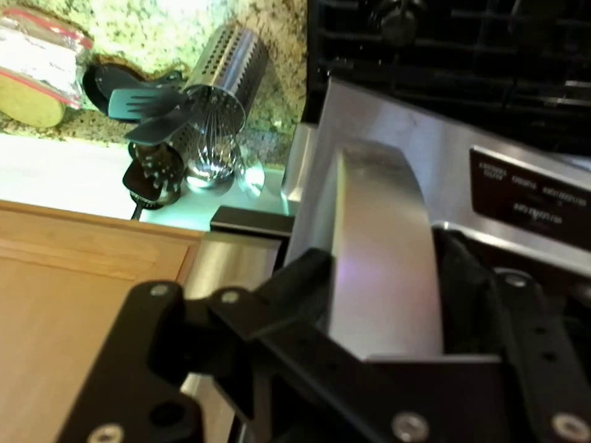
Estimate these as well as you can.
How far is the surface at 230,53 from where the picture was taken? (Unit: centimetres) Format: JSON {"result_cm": 81}
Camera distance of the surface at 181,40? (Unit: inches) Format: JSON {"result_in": 35}
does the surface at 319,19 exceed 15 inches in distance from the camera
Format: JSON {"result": true}
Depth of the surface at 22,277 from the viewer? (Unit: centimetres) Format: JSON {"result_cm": 50}
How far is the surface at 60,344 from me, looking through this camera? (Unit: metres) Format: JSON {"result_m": 0.46}
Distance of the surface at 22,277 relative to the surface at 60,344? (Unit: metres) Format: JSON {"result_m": 0.10}
